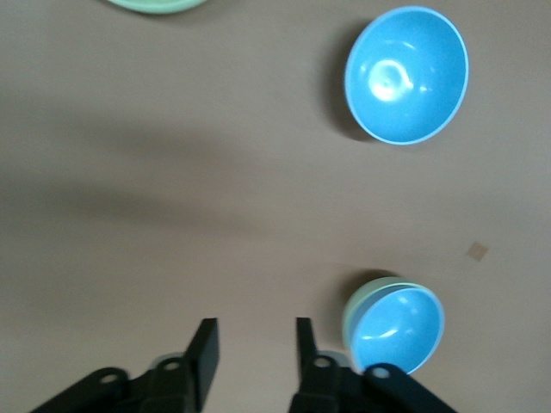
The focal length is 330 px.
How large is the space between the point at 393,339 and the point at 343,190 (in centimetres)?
23.2

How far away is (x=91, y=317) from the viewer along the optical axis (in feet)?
1.438

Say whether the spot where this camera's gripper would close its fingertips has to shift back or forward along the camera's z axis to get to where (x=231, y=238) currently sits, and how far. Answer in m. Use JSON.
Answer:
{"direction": "forward", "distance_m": 0.267}

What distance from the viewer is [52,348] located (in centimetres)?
44.4

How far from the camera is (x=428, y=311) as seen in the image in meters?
0.447

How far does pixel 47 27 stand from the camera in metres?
0.337

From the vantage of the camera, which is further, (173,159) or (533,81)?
(533,81)

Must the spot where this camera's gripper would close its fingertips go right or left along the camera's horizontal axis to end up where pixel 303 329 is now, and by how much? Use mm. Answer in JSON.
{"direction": "right", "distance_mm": 21}

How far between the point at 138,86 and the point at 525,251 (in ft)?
1.897

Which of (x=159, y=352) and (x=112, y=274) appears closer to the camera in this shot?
(x=112, y=274)

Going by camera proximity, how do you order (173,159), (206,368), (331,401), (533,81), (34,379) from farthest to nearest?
(34,379)
(533,81)
(173,159)
(206,368)
(331,401)

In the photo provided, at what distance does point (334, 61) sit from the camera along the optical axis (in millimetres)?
383

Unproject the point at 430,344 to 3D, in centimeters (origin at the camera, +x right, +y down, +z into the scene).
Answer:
(20.6, 18.2, 44.7)

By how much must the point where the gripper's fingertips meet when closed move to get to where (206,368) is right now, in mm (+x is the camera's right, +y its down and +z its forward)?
(-19, 3, -28)

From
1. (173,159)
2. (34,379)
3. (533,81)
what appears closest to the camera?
(173,159)

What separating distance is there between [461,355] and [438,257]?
7.72 inches

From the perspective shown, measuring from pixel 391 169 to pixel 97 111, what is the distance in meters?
0.356

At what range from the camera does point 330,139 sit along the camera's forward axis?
1.342 feet

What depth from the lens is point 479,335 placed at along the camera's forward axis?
0.537m

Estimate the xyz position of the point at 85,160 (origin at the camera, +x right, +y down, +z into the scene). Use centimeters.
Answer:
(-22.0, -5.7, 37.9)

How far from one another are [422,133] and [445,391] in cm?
45.7

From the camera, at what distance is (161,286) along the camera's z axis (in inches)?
17.25

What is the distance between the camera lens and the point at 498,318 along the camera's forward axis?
0.531m

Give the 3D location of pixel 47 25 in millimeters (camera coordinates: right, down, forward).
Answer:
(-234, -188, 336)

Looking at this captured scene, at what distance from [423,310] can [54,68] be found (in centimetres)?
52.9

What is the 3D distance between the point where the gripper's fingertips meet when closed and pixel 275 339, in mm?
346
